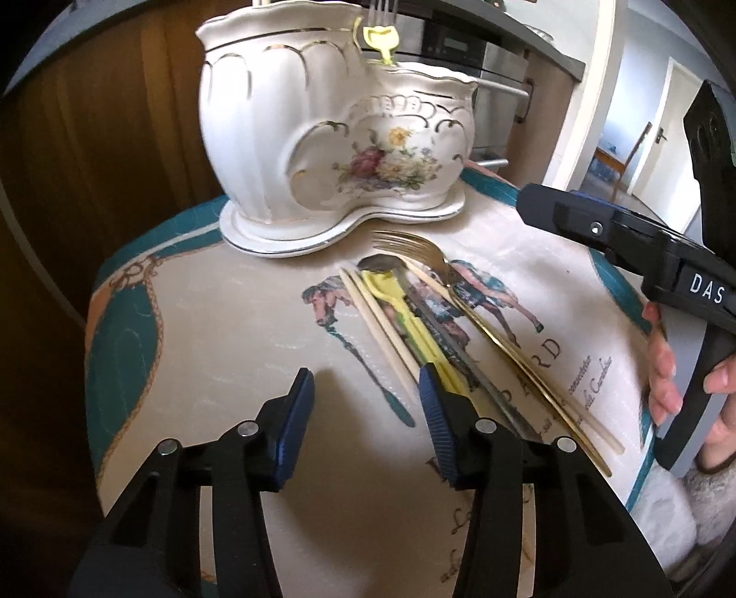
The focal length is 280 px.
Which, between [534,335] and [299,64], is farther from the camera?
[534,335]

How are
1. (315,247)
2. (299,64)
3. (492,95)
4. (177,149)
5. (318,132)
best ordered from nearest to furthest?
(299,64), (318,132), (315,247), (177,149), (492,95)

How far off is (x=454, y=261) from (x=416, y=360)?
8.4 cm

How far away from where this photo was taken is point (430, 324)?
15.4cm

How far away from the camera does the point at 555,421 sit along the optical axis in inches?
4.67

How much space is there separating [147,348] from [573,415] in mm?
247

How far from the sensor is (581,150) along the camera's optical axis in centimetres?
74.7

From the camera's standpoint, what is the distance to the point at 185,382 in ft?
0.395

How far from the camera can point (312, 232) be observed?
162mm

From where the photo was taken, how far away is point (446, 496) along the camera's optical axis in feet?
0.321

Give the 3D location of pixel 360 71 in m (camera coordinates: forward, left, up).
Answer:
(0.105, 0.004, 0.114)

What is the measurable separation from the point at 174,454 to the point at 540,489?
0.342 feet

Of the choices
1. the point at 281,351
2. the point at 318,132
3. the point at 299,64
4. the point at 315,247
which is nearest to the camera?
the point at 299,64

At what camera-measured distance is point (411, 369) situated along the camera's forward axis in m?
0.137

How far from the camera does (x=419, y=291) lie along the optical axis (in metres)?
0.171

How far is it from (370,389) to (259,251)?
0.098m

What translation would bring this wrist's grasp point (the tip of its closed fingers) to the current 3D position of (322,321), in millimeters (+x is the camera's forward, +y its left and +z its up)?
(22, 25, 25)

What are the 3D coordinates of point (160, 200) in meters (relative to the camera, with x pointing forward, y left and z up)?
(0.294, 0.285, 0.142)

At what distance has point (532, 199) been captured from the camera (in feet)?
0.325

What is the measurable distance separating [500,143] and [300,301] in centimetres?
76.7

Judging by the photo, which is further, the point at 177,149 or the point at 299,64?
the point at 177,149

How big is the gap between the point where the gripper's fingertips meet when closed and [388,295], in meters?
0.052

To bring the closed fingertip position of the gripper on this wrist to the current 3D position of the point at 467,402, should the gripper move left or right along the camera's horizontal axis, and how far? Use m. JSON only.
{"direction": "right", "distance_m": 0.033}

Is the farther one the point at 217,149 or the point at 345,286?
the point at 345,286

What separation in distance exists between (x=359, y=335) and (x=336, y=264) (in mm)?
54

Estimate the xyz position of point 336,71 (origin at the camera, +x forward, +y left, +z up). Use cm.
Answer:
(9.3, 1.4, 10.2)

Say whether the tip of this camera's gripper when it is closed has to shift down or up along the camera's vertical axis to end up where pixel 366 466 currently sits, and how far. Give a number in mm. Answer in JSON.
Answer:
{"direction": "down", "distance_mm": 34}
